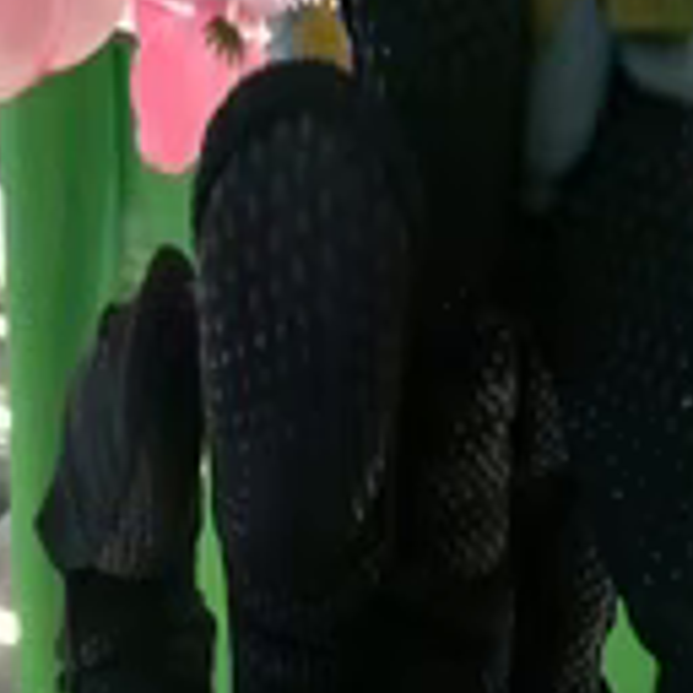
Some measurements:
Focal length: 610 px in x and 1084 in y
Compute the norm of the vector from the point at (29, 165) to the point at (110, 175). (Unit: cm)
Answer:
15.6 cm.
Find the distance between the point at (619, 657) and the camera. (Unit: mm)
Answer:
1248 mm.
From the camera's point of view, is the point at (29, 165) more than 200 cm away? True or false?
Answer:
False.
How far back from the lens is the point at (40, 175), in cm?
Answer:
123.6 cm.
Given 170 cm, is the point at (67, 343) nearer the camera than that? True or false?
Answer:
True.
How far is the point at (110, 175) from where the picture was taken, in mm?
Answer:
1262 mm.
